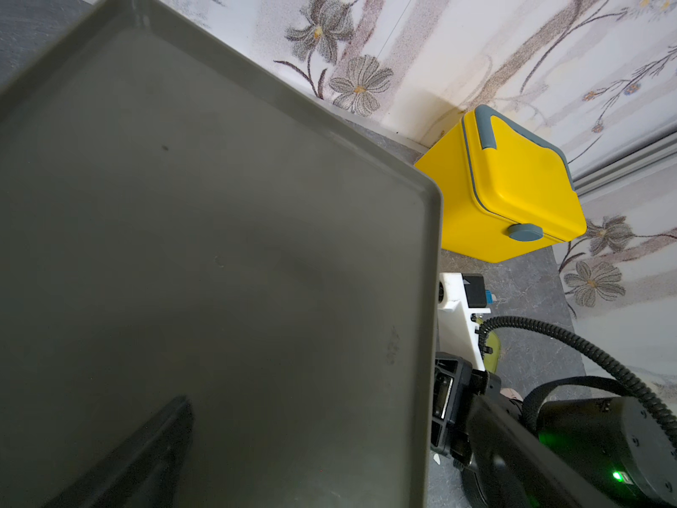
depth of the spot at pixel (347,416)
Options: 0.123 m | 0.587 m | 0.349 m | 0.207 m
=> 0.123 m
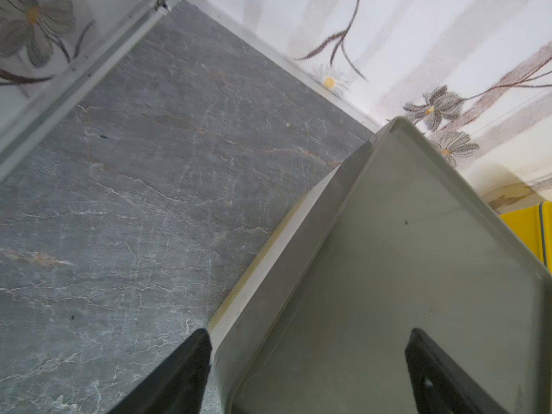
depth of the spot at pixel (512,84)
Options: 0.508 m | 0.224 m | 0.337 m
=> 0.337 m
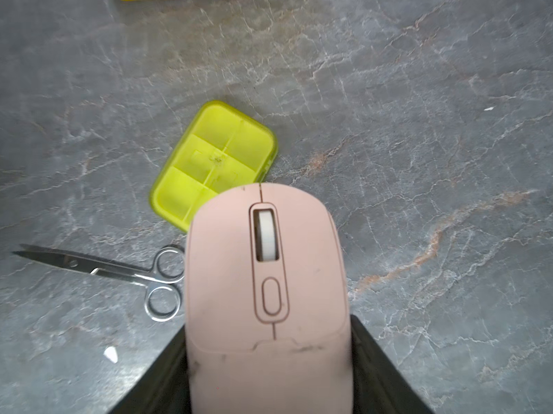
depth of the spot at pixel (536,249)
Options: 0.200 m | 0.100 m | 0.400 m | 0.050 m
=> 0.200 m
